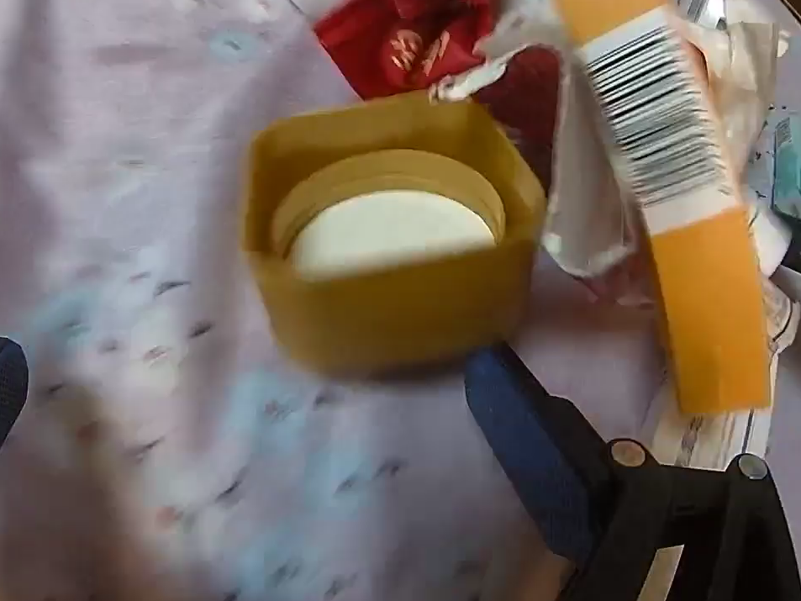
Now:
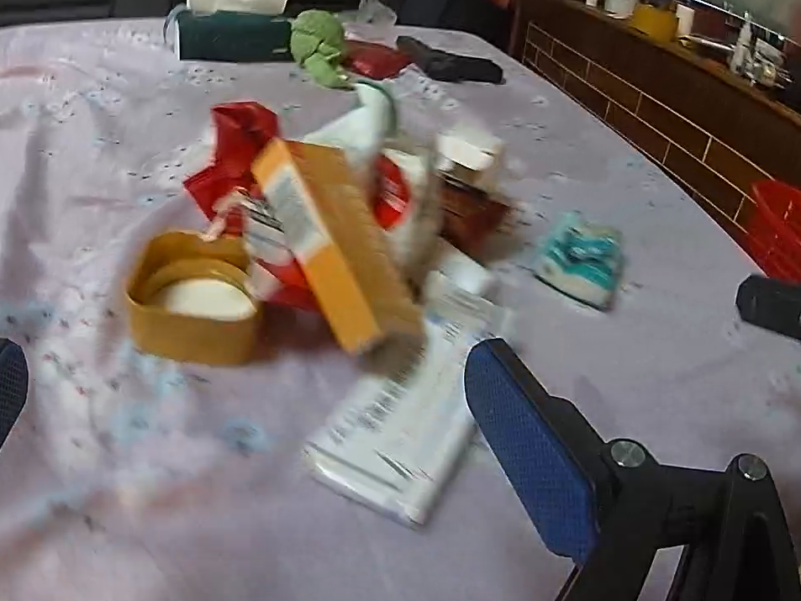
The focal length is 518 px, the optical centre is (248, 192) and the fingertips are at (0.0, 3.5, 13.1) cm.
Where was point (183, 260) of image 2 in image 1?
[331, 167]
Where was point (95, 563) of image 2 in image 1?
out of view
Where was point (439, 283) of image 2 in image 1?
[759, 233]
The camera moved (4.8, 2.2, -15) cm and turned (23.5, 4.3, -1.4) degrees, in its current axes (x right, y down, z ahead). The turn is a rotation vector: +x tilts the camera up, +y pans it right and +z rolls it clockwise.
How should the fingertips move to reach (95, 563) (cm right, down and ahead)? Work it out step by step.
Match in image 1: out of view, so can't triangulate
Depth by eye ≈ 14.4 cm
Right of the camera ≈ -5.5 cm
Down from the camera ≈ 13.2 cm
From the fingertips = (right, down, depth) - fingertips = (-5.5, 13.2, 14.4) - (0.0, 3.5, 13.1) = (-5.5, 9.7, 1.3) cm
Between the fingers? no
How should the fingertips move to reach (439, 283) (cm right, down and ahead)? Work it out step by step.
Match in image 1: (759, 233)
Lens distortion: too large to triangulate
Depth by eye ≈ 23.9 cm
Right of the camera ≈ 9.3 cm
Down from the camera ≈ 4.5 cm
From the fingertips = (right, down, depth) - fingertips = (9.3, 4.5, 23.9) - (0.0, 3.5, 13.1) = (9.3, 1.0, 10.8) cm
Between the fingers? no
